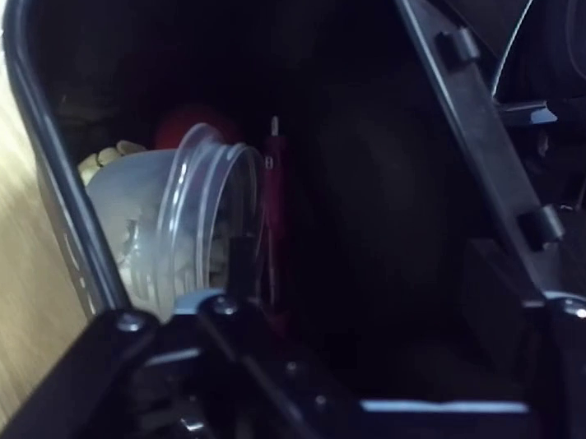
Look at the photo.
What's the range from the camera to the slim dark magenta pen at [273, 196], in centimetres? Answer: approximately 27.2 cm
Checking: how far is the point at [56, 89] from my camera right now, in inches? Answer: approximately 8.4 in
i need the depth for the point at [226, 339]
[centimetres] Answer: approximately 11.2 cm
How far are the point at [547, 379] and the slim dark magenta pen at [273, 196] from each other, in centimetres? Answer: approximately 17.8 cm
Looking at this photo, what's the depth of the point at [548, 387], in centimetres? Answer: approximately 10.4 cm
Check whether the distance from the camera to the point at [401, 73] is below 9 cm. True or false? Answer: false
